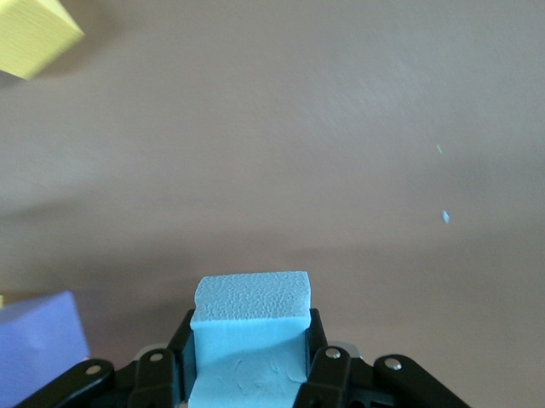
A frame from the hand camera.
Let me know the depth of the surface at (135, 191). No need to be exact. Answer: The depth is 0.27m.
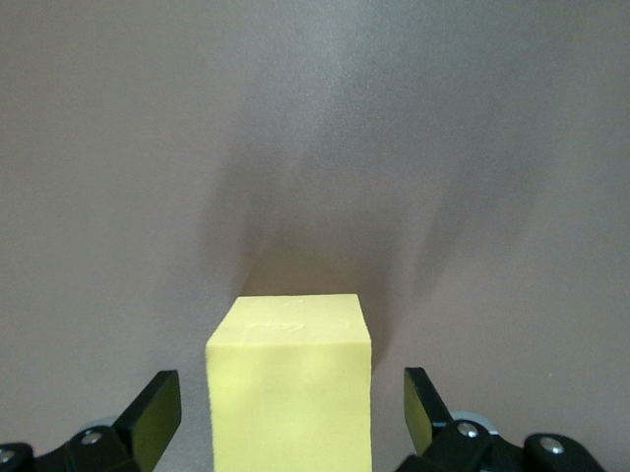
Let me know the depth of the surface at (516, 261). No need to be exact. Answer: The depth is 0.19m.
